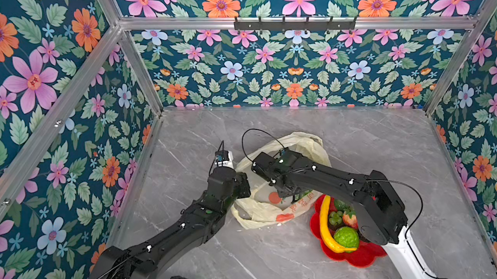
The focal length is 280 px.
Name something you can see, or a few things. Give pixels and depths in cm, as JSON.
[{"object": "yellow fake banana", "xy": [331, 240], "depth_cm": 81.9}, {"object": "cream plastic fruit-print bag", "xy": [264, 208], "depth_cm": 88.0}, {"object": "red flower-shaped plastic bowl", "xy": [367, 253], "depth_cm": 82.7}, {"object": "black hook rail", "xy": [283, 26], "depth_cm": 93.9}]
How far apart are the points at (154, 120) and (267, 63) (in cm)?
56.9
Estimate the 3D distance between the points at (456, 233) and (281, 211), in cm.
55.6
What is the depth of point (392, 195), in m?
0.58
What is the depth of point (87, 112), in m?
0.84
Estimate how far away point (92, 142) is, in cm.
86.5
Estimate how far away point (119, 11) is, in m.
0.93
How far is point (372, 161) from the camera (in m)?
1.06
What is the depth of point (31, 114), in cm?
65.4
